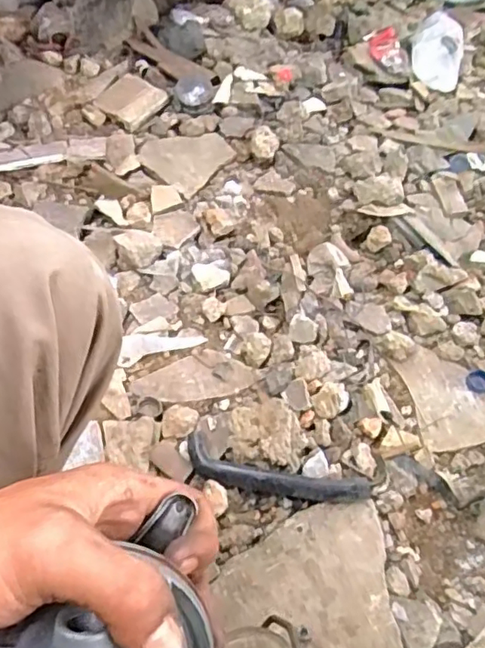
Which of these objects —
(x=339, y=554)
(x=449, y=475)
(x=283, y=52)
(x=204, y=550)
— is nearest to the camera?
(x=204, y=550)

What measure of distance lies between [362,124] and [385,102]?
0.090 m

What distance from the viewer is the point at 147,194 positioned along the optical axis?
87.7 cm

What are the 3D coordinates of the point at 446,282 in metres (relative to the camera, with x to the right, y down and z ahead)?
(0.284, -0.058, 0.817)

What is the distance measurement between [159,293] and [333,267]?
246 mm

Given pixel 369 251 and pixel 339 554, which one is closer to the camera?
pixel 339 554

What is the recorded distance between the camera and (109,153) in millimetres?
917

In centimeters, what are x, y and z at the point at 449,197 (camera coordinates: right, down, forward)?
(32.7, -20.0, 92.6)

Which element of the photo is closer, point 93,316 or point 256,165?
point 93,316

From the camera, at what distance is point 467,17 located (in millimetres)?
1249

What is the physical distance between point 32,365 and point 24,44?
981 millimetres

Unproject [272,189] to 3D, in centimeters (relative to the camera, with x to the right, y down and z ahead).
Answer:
(4.7, -20.9, 91.6)

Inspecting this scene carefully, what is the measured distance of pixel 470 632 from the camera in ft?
1.947

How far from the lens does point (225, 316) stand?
78.5 centimetres

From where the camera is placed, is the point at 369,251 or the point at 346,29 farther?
the point at 346,29

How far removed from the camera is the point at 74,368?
0.897ft

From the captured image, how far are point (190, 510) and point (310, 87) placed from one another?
0.935 m

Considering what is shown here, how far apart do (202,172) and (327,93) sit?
295mm

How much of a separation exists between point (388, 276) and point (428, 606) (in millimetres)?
428

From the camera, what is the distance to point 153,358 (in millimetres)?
742

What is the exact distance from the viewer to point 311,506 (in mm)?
651

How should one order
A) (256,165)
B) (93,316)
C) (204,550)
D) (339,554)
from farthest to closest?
(256,165)
(339,554)
(93,316)
(204,550)

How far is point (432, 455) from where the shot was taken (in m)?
0.698
